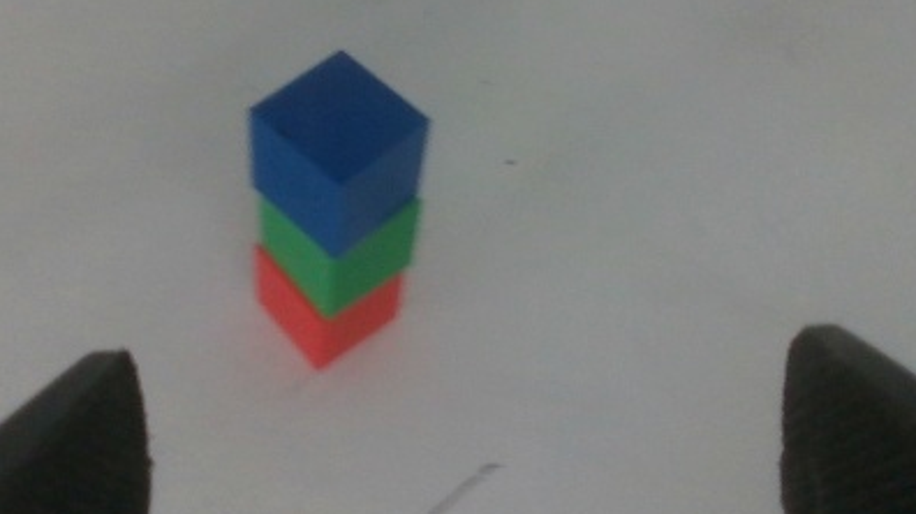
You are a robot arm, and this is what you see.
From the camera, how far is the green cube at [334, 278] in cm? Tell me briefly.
Depth: 43.7 centimeters.
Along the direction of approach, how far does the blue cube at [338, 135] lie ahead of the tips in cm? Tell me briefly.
Roughly 27.5 centimeters.
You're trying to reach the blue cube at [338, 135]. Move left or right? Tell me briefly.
My answer: left.
